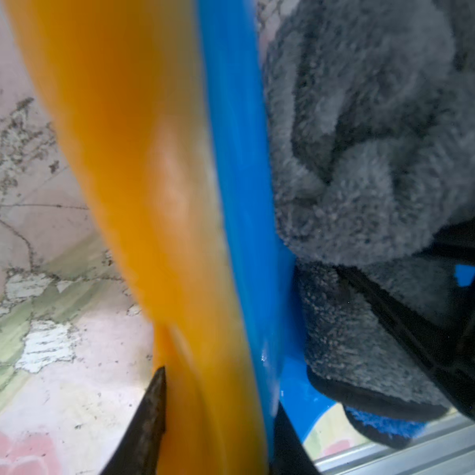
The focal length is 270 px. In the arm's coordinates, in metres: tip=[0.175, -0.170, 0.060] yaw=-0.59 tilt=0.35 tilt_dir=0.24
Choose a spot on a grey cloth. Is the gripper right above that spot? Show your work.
Grey cloth: pixel (390, 144)
Going straight down, the gripper lands at: (187, 312)
Error right in the picture: about 0.044 m
Error up in the picture: about 0.075 m
Picture right, in the arm's axes = (cos(yaw), sin(yaw)) = (cos(-0.59), sin(-0.59)) = (0.831, -0.556)
Picture up, in the arm's axes = (-sin(yaw), cos(yaw)) = (0.556, 0.831)
Move = error right * picture right + error up * picture up = 0.044 * (0.831, -0.556) + 0.075 * (0.556, 0.831) = (0.078, 0.038) m
Goal = tip + move = (0.175, -0.170) + (0.078, 0.038) = (0.253, -0.132) m
Distance to move = sqrt(0.078^2 + 0.038^2) = 0.087 m
Lined up (within 0.02 m)? 0.087 >= 0.02, so no
